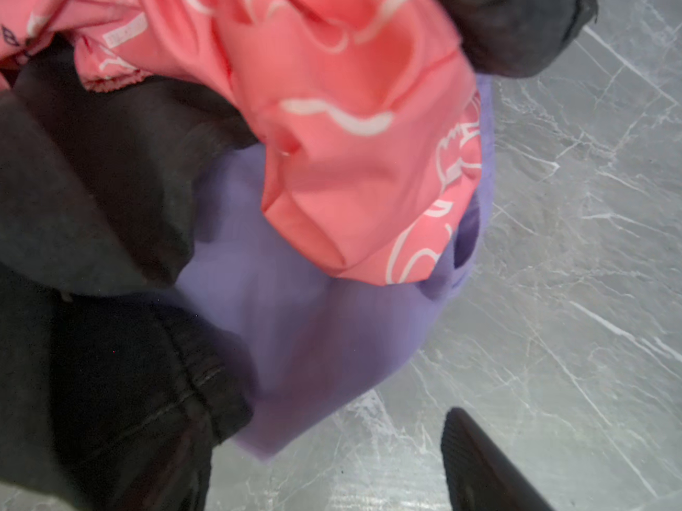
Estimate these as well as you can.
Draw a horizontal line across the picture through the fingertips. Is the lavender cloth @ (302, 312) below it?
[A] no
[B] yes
[A]
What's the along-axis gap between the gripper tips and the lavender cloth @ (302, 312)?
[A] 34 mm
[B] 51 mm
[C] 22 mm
[B]
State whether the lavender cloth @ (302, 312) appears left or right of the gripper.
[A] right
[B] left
[B]
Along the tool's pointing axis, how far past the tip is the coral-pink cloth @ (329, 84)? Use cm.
0.6 cm
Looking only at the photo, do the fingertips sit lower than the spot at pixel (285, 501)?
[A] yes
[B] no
[B]
